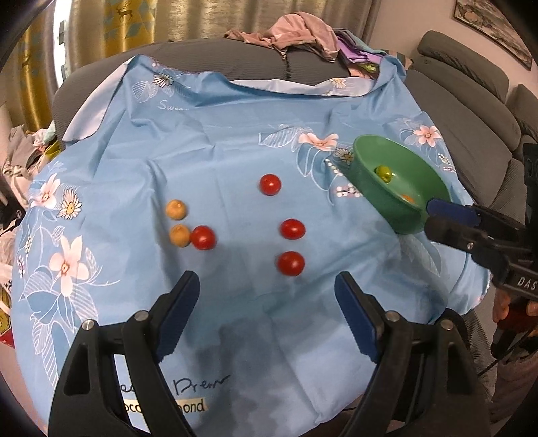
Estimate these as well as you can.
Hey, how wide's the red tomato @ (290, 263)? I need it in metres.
Approx. 0.030 m
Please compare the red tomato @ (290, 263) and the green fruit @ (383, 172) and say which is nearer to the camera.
The red tomato
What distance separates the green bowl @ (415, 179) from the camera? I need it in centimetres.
Approx. 34.6 cm
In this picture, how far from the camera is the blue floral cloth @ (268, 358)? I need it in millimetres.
Approx. 148 mm
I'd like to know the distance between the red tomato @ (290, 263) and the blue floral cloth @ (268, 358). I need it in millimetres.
Approx. 102 mm
